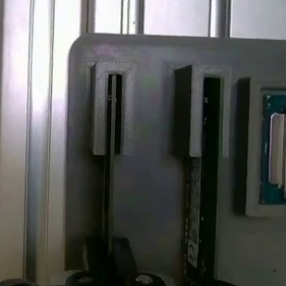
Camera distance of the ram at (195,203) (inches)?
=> Around 6.7 in.
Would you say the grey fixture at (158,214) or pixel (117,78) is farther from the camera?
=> My answer is the grey fixture at (158,214).
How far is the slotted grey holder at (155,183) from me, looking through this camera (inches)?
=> Maybe 7.0 in.
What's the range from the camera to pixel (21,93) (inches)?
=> Maybe 6.7 in.
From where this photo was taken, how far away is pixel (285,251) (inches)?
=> It's about 7.6 in away.
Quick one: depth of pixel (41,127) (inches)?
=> 6.8 in.
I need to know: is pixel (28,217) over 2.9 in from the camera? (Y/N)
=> Y
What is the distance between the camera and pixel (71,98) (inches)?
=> 6.7 in from the camera.
